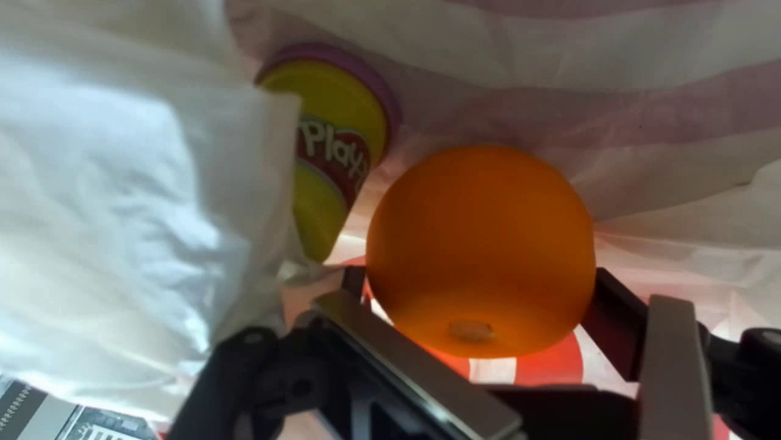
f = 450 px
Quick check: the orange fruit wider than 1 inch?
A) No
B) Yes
B
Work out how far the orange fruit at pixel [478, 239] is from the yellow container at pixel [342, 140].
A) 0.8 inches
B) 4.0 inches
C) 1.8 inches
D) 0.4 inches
C
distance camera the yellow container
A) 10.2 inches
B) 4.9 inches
B
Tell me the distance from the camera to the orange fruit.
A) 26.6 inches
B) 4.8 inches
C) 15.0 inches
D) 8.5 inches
B
